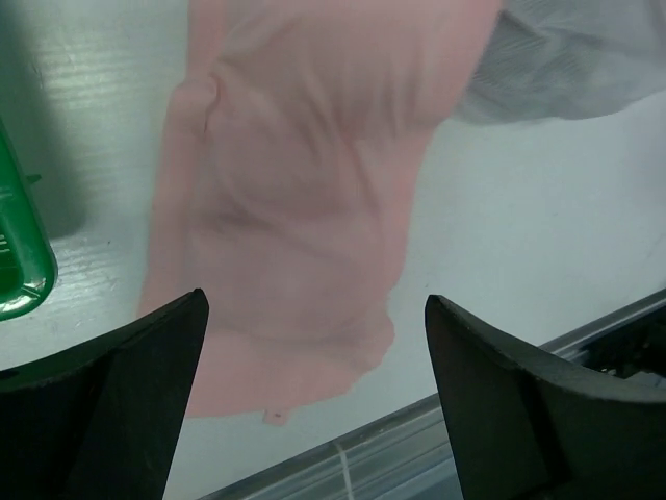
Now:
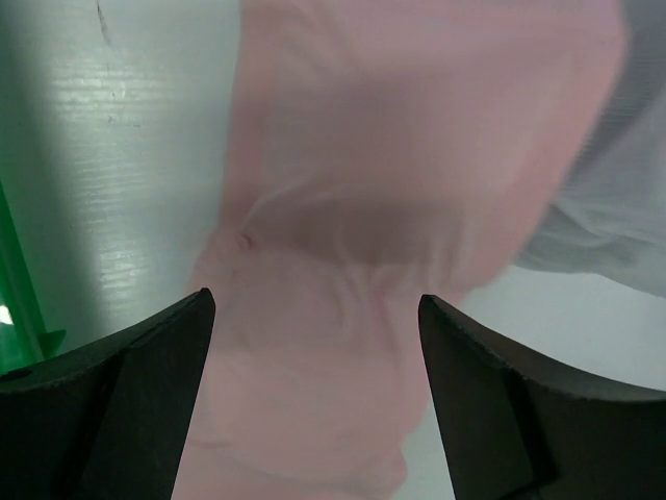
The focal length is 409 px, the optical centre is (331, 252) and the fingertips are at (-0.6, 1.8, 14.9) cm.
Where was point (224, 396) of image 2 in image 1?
[214, 259]
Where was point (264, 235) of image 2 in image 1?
[232, 73]
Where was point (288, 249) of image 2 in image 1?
[258, 90]
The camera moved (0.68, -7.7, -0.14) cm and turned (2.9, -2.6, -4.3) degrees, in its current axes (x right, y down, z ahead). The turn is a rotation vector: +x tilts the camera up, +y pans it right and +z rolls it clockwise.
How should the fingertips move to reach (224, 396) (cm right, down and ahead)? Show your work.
Match in image 1: (214, 259)
Lens distortion: small
With the camera's turn undone = (214, 259) rotated by (-2.9, 2.6, 4.3) degrees = (233, 271)
Shift in y = 271 - 396 = -125 px
Pixels from centre = 271 - 252 = 19 px
Depth = (focal length × move down - pixels from centre × move ahead) / shift = (409 × (-7.7) - 19 × (-0.14)) / (-125) = (-3149.3 - (-2.66)) / (-125) = -3146.64 / (-125) = 25.2 cm
Right of the camera = (x - centre x) × depth / focal length = (224 - 331) × 25.2 / 409 = -6.6 cm
Down from the camera = (y - centre y) × depth / focal length = (396 - 252) × 25.2 / 409 = 8.9 cm
Offset = (right, down, depth) - fingertips = (-6.6, 8.9, 25.2) - (-0.6, 1.8, 14.9) = (-6.0, 7.1, 10.3) cm
Between the fingers? no
